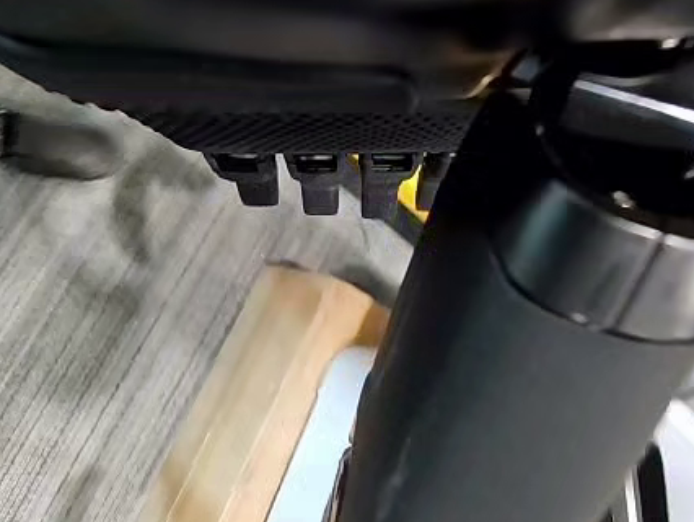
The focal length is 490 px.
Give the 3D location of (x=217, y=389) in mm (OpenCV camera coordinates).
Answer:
(-175, 173, 675)

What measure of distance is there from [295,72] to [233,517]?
0.588 meters

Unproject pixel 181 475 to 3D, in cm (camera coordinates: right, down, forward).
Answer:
(-21.2, 27.4, 64.3)

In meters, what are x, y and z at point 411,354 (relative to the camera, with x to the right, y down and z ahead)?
(0.012, 0.018, 0.096)

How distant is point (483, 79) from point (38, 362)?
2.106 ft

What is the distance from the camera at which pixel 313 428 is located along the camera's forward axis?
0.570 m

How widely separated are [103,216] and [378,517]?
566mm

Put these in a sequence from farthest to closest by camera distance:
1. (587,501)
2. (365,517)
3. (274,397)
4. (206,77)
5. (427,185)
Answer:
(274,397) > (427,185) > (365,517) > (587,501) > (206,77)

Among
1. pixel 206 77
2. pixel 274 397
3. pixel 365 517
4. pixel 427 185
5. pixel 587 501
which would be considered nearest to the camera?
pixel 206 77

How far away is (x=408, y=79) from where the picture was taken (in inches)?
2.47

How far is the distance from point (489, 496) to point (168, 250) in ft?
1.919

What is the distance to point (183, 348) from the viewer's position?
25.37 inches

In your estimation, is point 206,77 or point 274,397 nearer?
point 206,77

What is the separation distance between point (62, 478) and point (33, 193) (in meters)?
0.335

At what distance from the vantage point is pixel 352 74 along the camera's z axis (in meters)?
0.062

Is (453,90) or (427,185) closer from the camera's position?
(453,90)

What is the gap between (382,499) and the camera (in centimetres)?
10.9

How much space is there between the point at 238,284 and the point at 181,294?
0.244ft

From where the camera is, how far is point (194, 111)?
0.267ft

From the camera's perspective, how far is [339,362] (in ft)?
1.919

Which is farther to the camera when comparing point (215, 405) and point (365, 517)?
point (215, 405)

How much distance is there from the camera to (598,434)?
82 millimetres

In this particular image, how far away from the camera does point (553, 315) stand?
7.4cm
